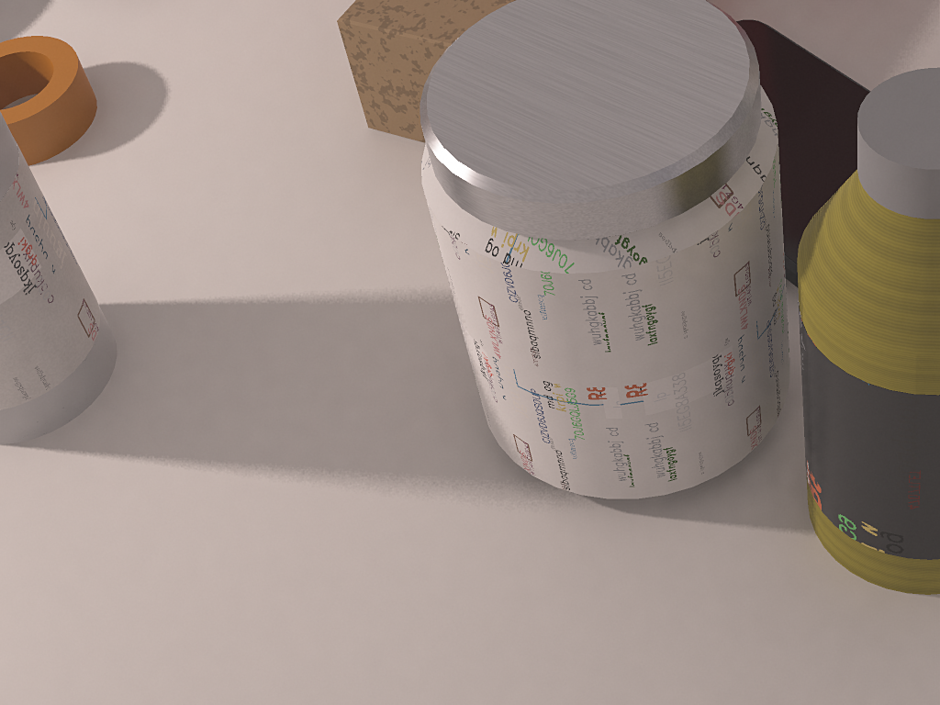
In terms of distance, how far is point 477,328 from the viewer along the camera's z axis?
0.393 meters

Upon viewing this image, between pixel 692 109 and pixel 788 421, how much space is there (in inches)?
4.37

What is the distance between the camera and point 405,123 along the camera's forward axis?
1.741ft

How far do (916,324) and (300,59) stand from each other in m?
0.310

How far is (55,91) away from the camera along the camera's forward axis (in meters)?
0.558

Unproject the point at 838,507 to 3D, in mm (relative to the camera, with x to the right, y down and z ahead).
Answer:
(87, 36, 382)

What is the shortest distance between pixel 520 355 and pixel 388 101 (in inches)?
6.60

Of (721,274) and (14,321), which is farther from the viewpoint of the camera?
(14,321)

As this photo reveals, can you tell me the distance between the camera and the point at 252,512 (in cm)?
44.4

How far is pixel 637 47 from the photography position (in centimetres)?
37.2

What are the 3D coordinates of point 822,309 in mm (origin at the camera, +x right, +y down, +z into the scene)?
(73, -9, 338)

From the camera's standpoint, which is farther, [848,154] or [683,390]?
[848,154]

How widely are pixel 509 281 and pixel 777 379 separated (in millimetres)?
89

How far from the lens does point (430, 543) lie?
42.6cm

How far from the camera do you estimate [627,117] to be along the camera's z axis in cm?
35.6

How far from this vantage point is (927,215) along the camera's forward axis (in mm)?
315

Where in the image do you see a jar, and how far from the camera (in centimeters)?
[612, 238], 35.4 centimeters

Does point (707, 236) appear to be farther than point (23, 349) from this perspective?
No
